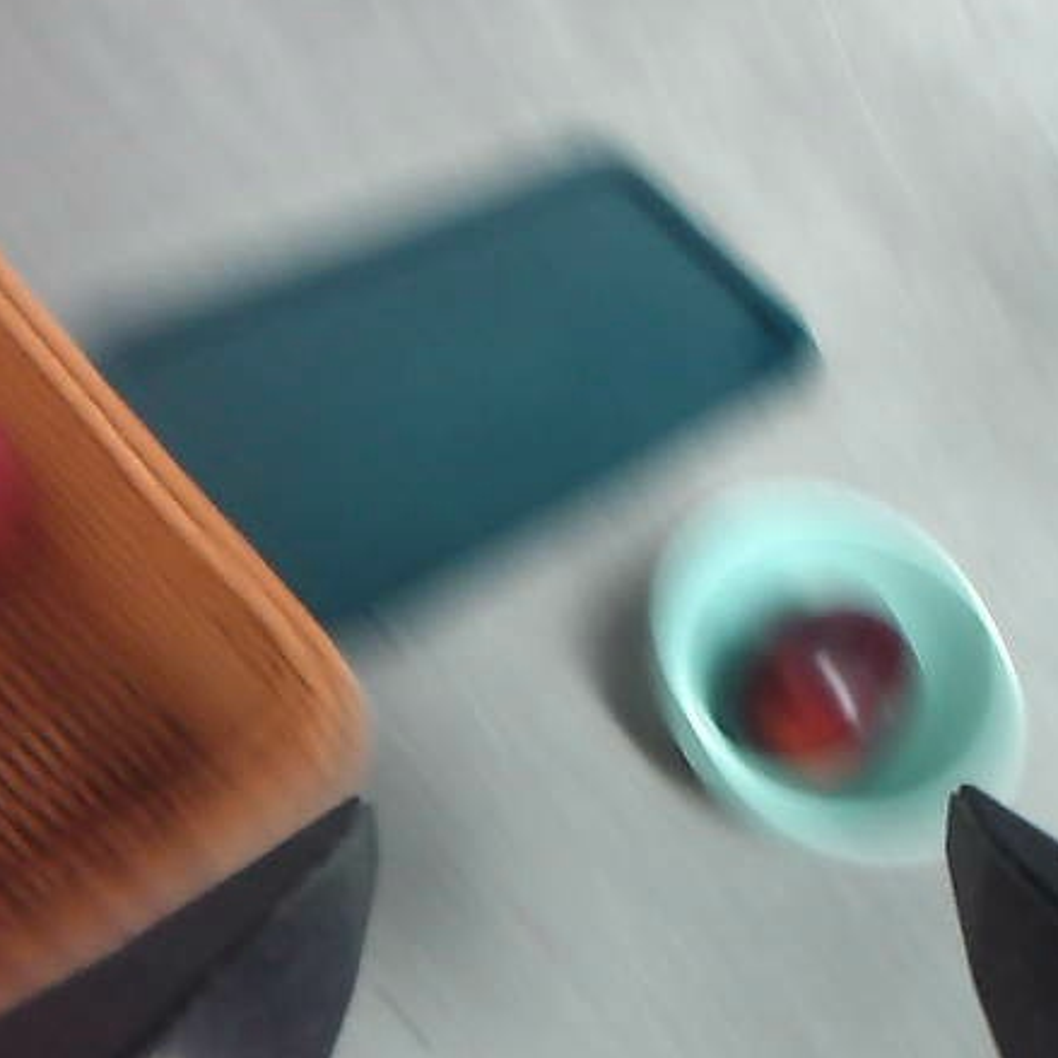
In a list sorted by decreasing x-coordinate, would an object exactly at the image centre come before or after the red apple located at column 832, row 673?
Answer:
after
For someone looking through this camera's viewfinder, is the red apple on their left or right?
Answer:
right
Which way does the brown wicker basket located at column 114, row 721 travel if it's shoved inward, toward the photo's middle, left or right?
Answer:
right
